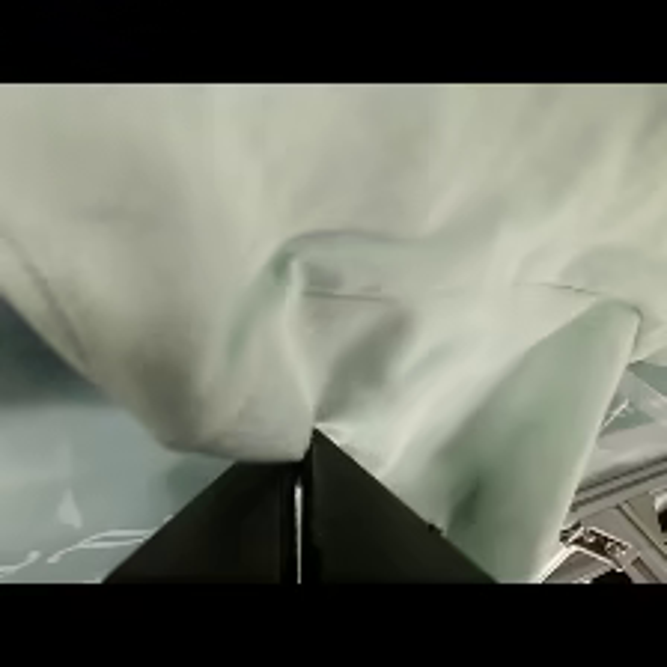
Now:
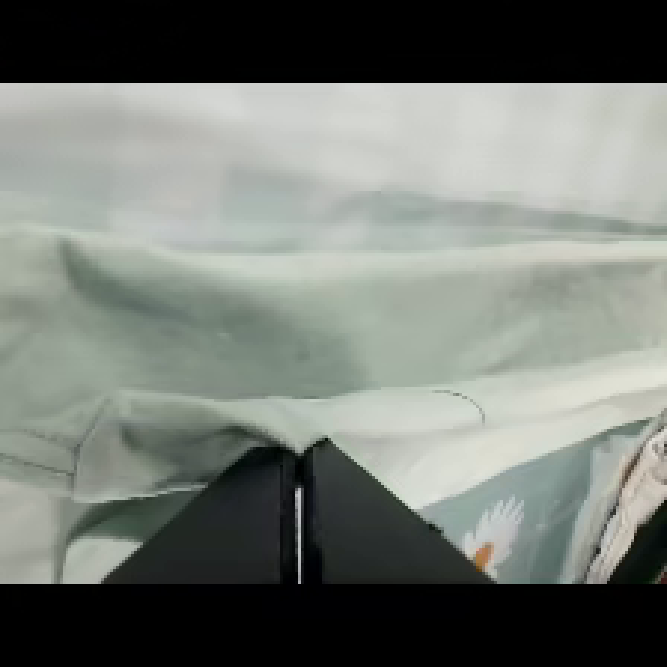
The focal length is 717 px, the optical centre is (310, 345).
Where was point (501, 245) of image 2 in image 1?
out of view
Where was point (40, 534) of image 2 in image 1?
out of view
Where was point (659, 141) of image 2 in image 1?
out of view
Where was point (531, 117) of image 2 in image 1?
out of view
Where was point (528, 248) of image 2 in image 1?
out of view
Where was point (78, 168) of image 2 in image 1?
out of view
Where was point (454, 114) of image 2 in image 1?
out of view
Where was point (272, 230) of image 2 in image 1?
out of view
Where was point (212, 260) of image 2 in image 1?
out of view
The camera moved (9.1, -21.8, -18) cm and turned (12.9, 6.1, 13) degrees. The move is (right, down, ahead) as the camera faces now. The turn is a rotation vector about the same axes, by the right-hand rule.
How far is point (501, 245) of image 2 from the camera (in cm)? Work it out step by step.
Match in image 1: out of view, so can't triangulate
Depth ≈ 36.3 cm
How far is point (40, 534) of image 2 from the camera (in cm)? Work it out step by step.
Match in image 1: out of view, so can't triangulate
Depth ≈ 23.1 cm
